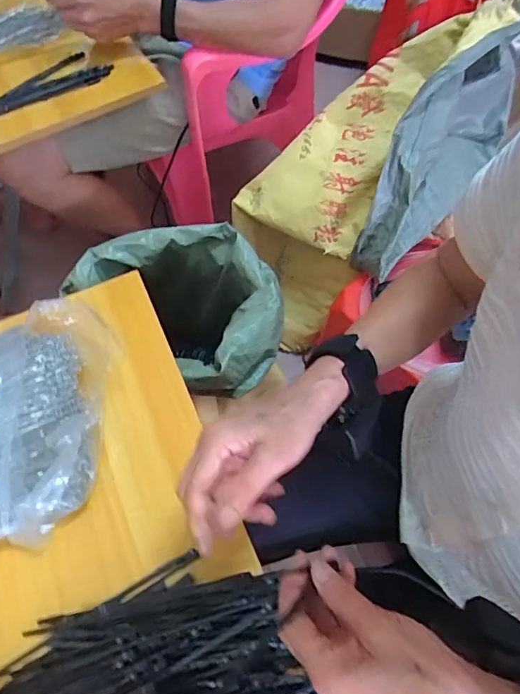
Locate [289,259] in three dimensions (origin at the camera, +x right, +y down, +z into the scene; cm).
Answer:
(5.7, -16.9, 94.0)

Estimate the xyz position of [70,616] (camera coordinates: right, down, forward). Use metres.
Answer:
(-0.154, 0.217, 0.397)

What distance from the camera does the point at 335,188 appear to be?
0.81 metres

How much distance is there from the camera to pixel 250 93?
3.070ft

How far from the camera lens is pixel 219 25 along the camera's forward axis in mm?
734

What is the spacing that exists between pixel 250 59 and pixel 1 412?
0.68m

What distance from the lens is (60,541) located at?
441 millimetres

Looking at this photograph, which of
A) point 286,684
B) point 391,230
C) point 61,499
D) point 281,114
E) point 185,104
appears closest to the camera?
point 286,684

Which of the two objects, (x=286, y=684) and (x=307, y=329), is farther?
(x=307, y=329)

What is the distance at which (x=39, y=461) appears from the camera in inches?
17.87

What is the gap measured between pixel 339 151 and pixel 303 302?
290 mm

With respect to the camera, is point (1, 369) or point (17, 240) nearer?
point (1, 369)

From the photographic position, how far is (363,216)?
2.763 ft

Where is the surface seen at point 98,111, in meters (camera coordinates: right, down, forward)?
(-0.249, -0.364, 0.751)

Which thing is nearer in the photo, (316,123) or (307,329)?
(316,123)

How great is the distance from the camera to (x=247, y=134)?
1007 mm

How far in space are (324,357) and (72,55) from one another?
2.492 ft

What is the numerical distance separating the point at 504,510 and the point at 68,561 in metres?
0.36

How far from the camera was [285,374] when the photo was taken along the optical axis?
40.79 inches

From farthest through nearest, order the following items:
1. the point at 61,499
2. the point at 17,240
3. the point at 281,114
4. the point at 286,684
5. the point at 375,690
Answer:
the point at 17,240 > the point at 281,114 > the point at 61,499 > the point at 286,684 > the point at 375,690

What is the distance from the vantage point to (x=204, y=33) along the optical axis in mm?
738

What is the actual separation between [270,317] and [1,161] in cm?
48.5

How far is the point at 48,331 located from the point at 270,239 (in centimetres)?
50.8
